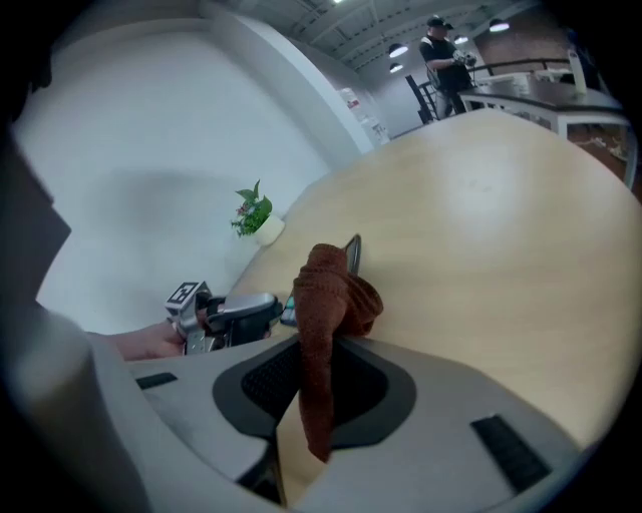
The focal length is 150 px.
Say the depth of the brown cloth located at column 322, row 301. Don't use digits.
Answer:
Ten centimetres.
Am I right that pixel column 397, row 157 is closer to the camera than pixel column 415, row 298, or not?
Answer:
No.
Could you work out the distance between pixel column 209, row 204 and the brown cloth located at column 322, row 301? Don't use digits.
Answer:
Sixty-six centimetres.
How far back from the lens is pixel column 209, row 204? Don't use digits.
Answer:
Fifty-one centimetres.
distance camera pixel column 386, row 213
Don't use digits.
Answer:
Twenty-six centimetres.
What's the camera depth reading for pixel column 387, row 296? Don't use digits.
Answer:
Sixteen centimetres.
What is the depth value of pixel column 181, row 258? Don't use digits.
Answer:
Forty-three centimetres.
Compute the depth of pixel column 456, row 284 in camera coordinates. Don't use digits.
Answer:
Twelve centimetres.
